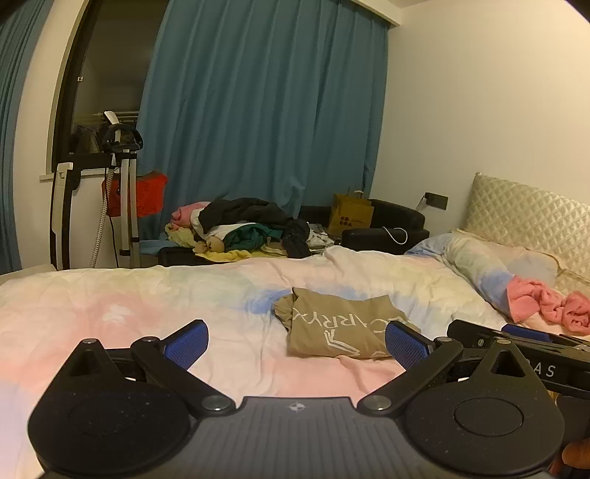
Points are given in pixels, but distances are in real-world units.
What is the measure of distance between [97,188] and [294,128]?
4.541ft

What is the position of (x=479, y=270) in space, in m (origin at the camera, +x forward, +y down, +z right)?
(0.941, 0.055, 0.733)

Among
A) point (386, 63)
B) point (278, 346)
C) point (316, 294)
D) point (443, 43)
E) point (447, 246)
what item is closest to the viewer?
point (278, 346)

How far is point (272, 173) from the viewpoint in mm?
1820

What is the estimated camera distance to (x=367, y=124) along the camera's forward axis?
2.007 m

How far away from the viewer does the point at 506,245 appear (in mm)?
1179

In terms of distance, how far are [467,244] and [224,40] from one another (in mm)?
1851

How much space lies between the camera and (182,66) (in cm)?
127.6

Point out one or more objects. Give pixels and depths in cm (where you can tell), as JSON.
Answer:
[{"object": "garment steamer stand", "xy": [124, 184], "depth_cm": 101.6}, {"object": "tan shirt", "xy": [331, 328], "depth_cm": 54.6}, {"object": "pink garment", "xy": [553, 305]}]

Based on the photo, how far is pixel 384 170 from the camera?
2.031 m

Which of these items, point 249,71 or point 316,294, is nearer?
point 316,294

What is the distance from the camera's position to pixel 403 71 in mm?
1722

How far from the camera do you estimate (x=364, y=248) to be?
1.473 meters

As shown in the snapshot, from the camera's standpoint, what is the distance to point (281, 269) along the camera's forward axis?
85.1cm

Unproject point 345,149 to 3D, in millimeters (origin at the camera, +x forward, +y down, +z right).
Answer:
(2009, -831, 368)

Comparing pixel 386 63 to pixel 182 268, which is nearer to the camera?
pixel 182 268

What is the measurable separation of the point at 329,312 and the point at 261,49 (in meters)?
1.766

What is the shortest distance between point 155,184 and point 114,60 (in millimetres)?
1121
